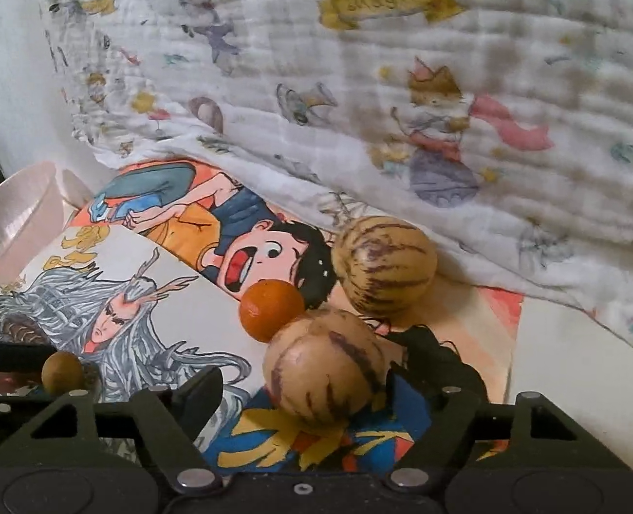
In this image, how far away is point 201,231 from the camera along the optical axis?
10.01 inches

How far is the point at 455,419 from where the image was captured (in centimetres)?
7.3

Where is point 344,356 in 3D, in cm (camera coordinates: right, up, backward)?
(1.1, -3.7, -13.3)

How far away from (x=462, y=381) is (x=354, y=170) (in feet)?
0.434

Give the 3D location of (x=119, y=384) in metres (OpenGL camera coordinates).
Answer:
(-0.109, -0.069, -0.171)

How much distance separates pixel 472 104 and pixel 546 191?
56 mm

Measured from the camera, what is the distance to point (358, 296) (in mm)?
174

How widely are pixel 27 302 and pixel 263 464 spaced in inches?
9.05

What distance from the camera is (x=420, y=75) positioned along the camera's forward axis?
155mm

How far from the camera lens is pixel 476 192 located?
17.9cm

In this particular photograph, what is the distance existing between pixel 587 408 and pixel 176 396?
18.8 cm

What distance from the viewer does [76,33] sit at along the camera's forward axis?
1.035 ft

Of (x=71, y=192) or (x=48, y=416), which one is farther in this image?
(x=71, y=192)

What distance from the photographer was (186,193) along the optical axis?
11.12 inches

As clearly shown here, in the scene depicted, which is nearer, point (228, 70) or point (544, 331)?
point (544, 331)

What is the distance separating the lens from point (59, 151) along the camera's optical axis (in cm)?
69.2

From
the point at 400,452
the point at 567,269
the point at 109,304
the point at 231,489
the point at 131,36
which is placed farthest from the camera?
the point at 131,36

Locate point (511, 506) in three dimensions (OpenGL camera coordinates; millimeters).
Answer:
(31, -38, -41)

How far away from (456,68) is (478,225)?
0.087 metres

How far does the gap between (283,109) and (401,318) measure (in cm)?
14.6

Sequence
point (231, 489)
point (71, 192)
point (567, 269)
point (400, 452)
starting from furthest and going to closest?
point (71, 192), point (567, 269), point (400, 452), point (231, 489)

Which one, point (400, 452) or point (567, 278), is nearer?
point (400, 452)

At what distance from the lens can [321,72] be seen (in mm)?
183
